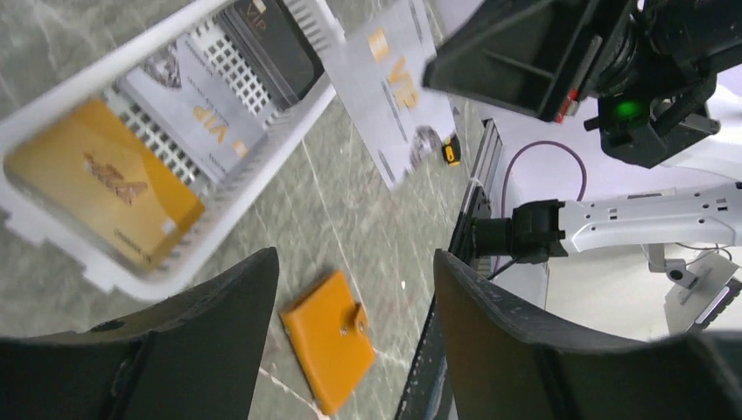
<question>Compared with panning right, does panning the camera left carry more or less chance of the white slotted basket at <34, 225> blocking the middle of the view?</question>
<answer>more</answer>
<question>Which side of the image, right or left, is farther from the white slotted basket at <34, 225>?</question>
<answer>right</answer>
